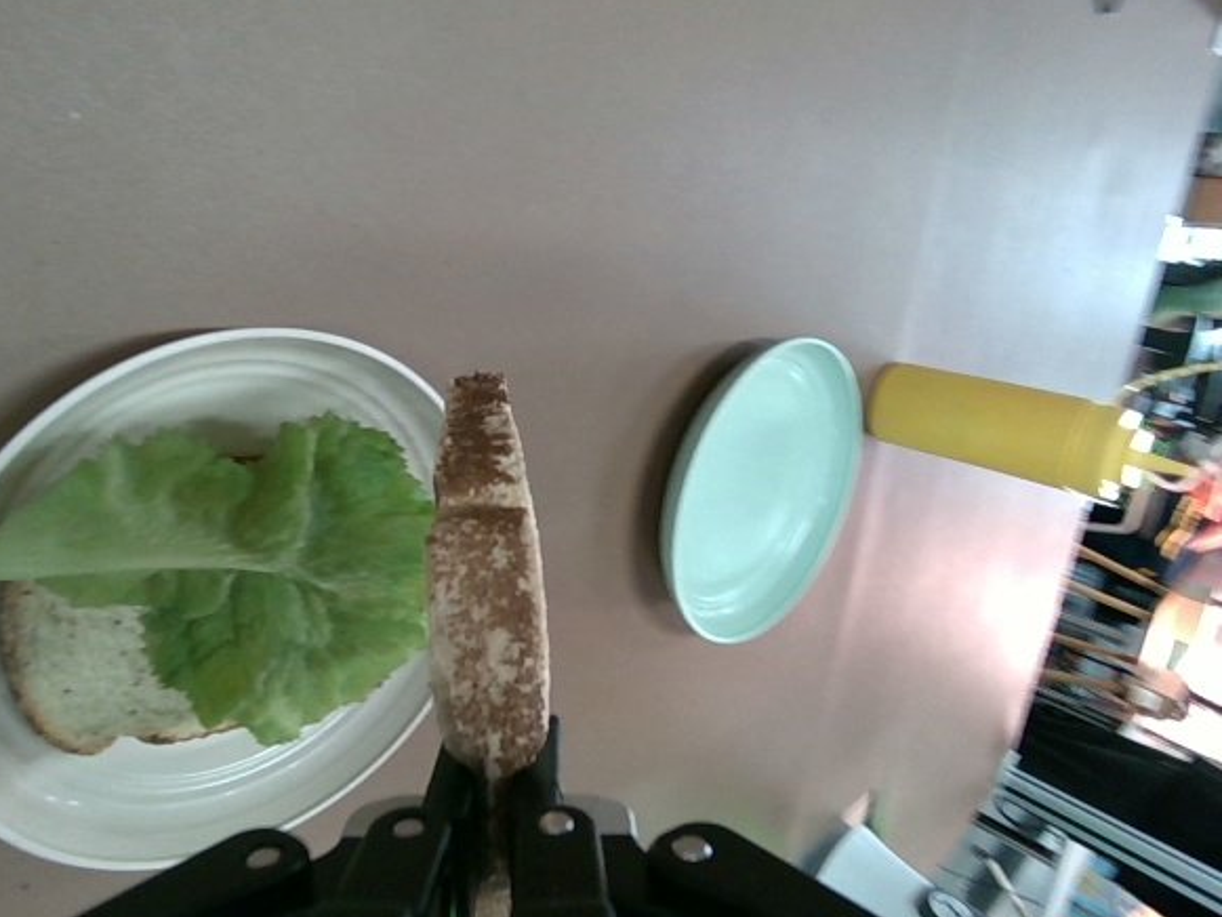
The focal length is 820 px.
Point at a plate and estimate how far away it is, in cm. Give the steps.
Location: (766, 461)
Opposite edges: (710, 637), (809, 340)
Size in the image = √((809 - 710)² + (637 - 340)²) = 313 px
Physical size ≈ 19.7 cm
Depth = focal length × physical size / size in the image = 820 × 19.7 / 313 = 51.6 cm
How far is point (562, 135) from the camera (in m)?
0.356
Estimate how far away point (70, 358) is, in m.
0.248
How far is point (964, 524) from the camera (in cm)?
87.9
